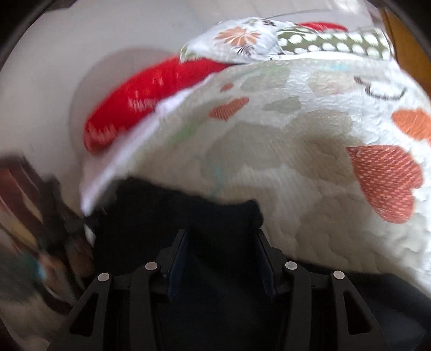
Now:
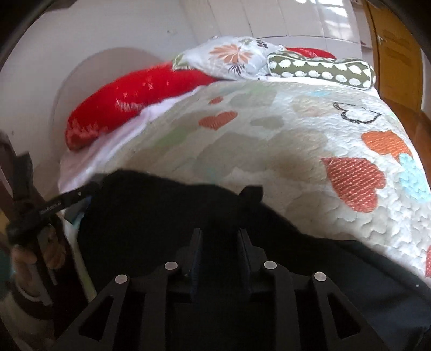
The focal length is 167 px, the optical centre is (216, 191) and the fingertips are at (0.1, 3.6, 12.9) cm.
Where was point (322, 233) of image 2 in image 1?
[343, 253]
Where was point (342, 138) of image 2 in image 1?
[369, 120]
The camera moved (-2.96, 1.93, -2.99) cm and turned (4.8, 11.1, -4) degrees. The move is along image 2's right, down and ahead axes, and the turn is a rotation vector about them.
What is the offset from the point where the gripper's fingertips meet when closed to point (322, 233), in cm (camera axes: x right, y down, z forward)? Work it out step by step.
In image 1: (343, 253)
Lens distortion: too large to triangulate
Depth by eye ≈ 13.2 cm
Right of the camera ≈ 10.2 cm
Down from the camera ≈ 4.0 cm
Offset = (right, down, depth) − fingertips = (10.2, 4.0, 13.2) − (0.1, 3.6, 12.9) = (10.1, 0.4, 0.3) cm
Would the fingertips close on that exact spot? no
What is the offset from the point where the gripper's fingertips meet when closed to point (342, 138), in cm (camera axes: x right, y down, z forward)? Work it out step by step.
In image 1: (369, 120)
Lens distortion: too large to triangulate
Depth by eye ≈ 19.3 cm
Right of the camera ≈ 19.4 cm
Down from the camera ≈ -8.1 cm
Offset = (right, down, depth) − fingertips = (19.4, -8.1, 19.3) − (0.1, 3.6, 12.9) = (19.3, -11.7, 6.4) cm
Would the fingertips close on that exact spot? no
